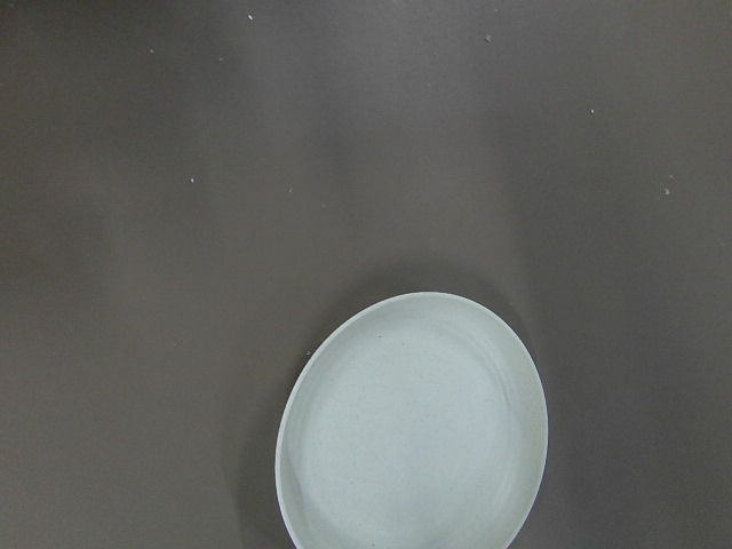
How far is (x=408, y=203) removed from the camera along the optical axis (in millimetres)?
375

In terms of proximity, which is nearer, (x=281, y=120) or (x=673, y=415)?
(x=281, y=120)

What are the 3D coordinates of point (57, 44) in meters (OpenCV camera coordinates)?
(-0.169, -0.128, 0.289)

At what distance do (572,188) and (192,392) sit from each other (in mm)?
329

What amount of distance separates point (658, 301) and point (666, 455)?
5.40 inches

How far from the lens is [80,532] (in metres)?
0.286

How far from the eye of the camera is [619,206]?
0.456 m

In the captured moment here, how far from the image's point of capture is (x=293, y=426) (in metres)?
0.324

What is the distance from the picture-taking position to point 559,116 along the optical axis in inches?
17.04

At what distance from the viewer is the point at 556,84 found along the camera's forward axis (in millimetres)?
432

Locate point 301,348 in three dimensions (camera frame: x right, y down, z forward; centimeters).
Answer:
(-4.2, 4.5, 34.1)

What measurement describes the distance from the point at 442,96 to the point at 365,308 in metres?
0.165

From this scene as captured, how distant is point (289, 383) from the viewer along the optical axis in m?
0.338

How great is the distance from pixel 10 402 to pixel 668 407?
498mm

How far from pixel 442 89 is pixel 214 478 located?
0.995ft

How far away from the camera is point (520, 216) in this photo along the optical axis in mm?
414

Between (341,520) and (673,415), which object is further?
(673,415)

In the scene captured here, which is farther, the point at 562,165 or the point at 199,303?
the point at 562,165

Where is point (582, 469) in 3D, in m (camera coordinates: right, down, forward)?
(0.176, 0.156, 0.433)

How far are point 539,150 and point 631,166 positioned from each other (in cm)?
10.3

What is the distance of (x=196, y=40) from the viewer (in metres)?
0.319

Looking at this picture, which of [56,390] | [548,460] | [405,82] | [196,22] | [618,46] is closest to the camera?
[56,390]

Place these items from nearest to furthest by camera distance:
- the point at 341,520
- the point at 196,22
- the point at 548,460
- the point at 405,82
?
the point at 196,22, the point at 341,520, the point at 405,82, the point at 548,460
